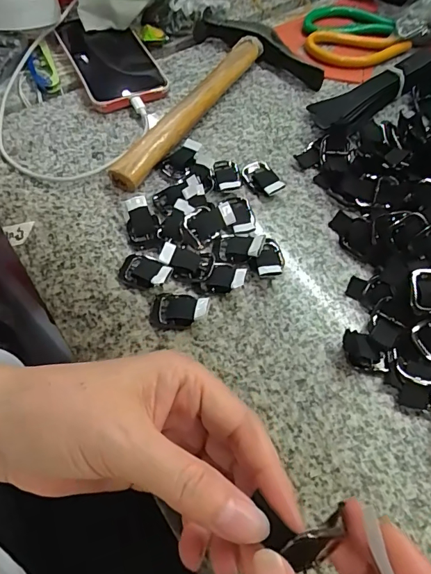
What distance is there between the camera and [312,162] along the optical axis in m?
0.373

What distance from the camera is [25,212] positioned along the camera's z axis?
0.343 meters

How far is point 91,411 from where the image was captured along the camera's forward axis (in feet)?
0.573

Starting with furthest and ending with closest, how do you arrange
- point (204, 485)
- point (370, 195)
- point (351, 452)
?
point (370, 195), point (351, 452), point (204, 485)

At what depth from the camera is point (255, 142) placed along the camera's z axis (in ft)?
1.270

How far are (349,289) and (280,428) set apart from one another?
10.9 centimetres

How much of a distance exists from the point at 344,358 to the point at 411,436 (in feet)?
0.190

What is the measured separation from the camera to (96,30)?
1.494ft

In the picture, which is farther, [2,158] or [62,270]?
[2,158]

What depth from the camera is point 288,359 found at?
0.920 ft

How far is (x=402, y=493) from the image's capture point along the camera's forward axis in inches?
9.46

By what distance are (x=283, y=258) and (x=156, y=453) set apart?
0.189 meters

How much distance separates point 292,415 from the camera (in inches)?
10.30

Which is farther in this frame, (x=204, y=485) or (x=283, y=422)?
(x=283, y=422)

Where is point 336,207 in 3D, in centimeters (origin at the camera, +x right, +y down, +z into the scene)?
(9.5, -6.3, 34.8)

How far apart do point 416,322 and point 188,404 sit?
0.162 m

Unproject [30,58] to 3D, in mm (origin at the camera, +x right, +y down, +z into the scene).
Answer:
(-182, -225, 433)

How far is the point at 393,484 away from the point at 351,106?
305mm

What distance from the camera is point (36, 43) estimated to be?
443mm

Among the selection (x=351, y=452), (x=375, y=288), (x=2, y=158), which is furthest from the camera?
(x=2, y=158)

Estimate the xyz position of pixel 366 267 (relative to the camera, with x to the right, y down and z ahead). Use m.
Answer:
(0.109, -0.014, 0.319)

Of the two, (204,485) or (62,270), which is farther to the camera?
(62,270)

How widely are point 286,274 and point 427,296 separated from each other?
0.301 ft
